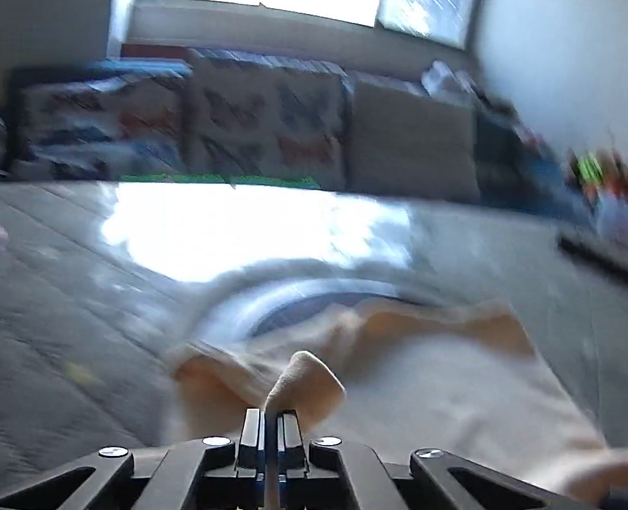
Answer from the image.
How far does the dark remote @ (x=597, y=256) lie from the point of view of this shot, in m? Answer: 0.605 m
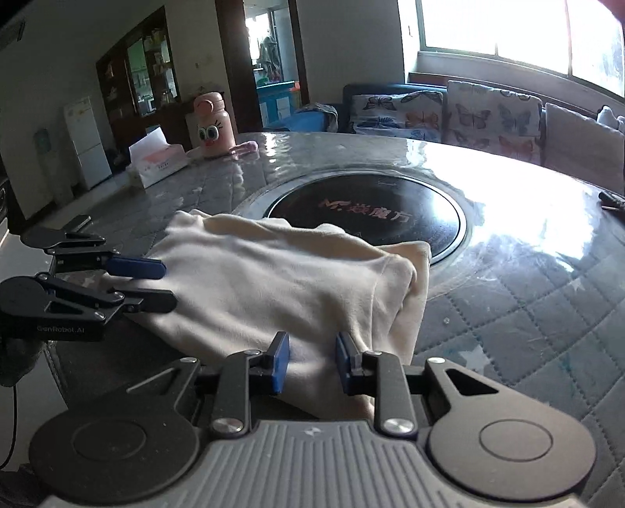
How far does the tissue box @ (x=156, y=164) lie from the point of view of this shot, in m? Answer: 0.523 m
